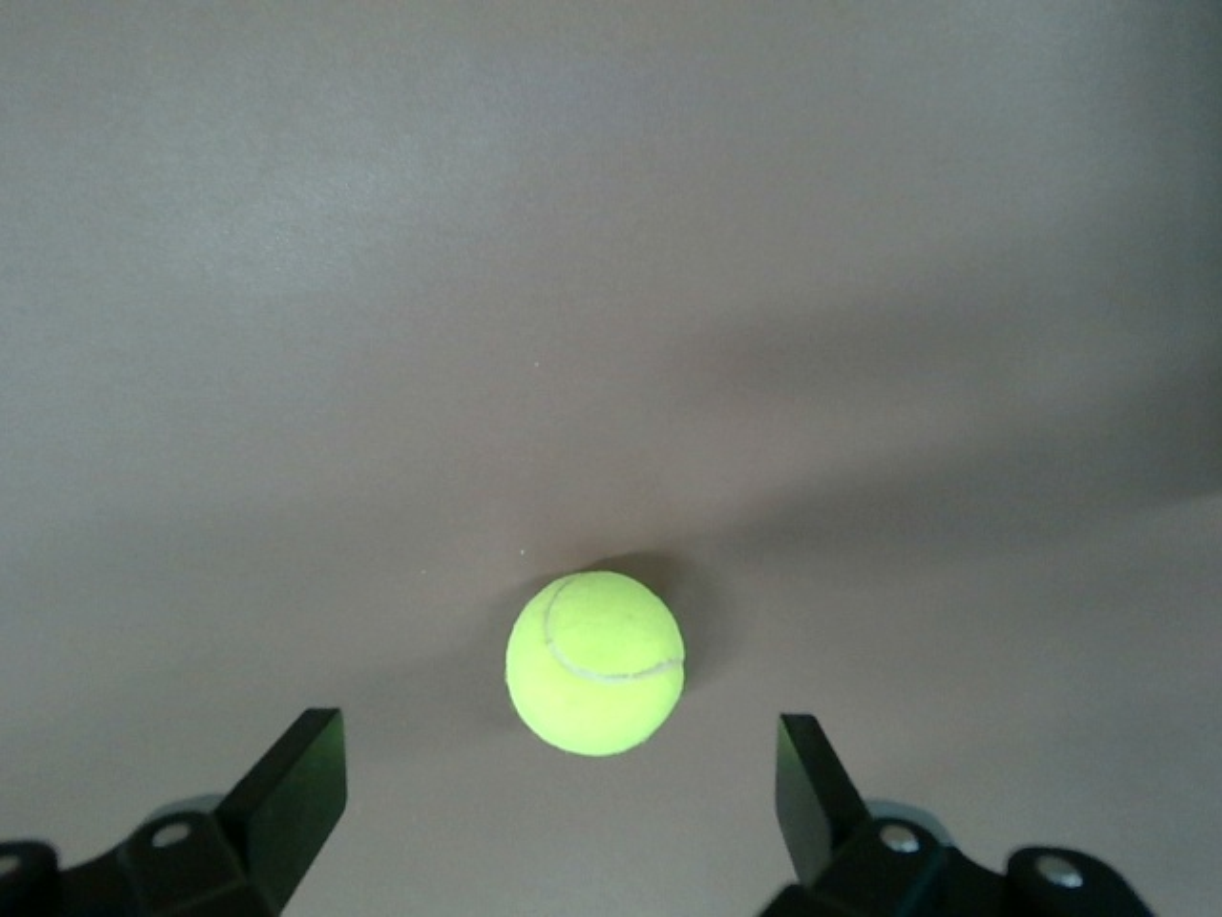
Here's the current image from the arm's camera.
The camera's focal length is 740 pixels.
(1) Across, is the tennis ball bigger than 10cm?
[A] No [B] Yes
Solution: [A]
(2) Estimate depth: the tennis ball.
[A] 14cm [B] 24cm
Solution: [B]
